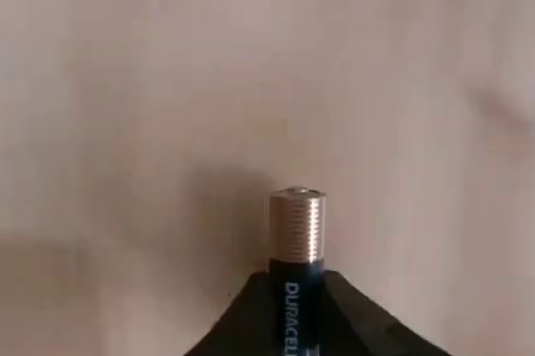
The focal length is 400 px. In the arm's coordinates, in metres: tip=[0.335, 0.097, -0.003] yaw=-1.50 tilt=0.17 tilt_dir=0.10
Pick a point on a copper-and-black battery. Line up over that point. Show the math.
Copper-and-black battery: at (295, 202)
Going straight down, the gripper lands at: (294, 287)
Offset right in the picture ~ -0.002 m
Offset up in the picture ~ 0.026 m
Picture right, in the arm's axes = (cos(yaw), sin(yaw)) = (cos(-1.50), sin(-1.50)) = (0.071, -0.997)
Picture up, in the arm's axes = (-sin(yaw), cos(yaw)) = (0.997, 0.071)
Move = offset right * picture right + offset up * picture up = -0.002 * (0.071, -0.997) + 0.026 * (0.997, 0.071) = (0.026, 0.004) m
New position = tip + move = (0.335, 0.097) + (0.026, 0.004) = (0.361, 0.101) m
Length of the move = sqrt(0.026**2 + 0.004**2) = 0.026 m
Lined up already (within 0.02 m)? 0.026 >= 0.02, so no
